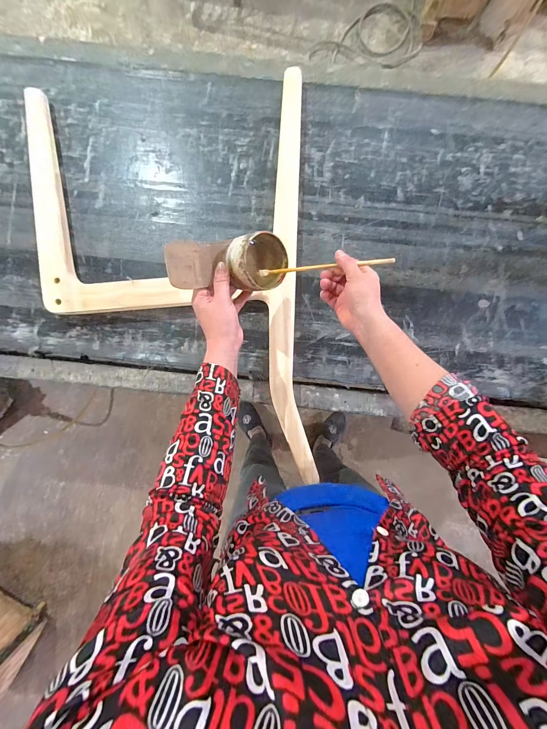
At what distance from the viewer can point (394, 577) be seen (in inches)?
9.00

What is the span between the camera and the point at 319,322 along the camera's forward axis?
59.2 cm

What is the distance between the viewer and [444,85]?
0.570 metres

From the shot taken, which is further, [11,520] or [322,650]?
[11,520]

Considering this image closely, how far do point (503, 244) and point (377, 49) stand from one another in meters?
1.294

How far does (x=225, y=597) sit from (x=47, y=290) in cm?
60.8

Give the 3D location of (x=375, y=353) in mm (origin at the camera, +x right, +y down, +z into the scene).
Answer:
(139, -14, 409)

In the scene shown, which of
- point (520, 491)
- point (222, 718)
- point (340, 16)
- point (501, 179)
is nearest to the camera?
point (222, 718)

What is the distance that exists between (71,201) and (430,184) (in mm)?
708

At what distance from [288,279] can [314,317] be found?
89mm

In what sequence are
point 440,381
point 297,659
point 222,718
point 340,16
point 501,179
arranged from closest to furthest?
1. point 222,718
2. point 297,659
3. point 440,381
4. point 501,179
5. point 340,16

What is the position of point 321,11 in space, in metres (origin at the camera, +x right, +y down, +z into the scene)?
(0.204, -1.487, 1.269)

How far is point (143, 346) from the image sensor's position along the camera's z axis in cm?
59.6

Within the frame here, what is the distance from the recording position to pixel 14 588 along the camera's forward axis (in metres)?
1.259

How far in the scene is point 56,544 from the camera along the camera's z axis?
1283 millimetres

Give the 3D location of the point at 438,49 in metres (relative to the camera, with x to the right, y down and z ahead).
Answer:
(0.694, -1.324, 1.265)

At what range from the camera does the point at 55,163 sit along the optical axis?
23.02 inches

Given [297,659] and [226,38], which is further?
[226,38]

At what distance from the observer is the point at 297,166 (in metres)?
0.571

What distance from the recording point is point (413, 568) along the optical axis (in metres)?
0.235

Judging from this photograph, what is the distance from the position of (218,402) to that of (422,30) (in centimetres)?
174.9

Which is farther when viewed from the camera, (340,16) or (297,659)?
(340,16)

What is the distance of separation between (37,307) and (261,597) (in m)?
0.664
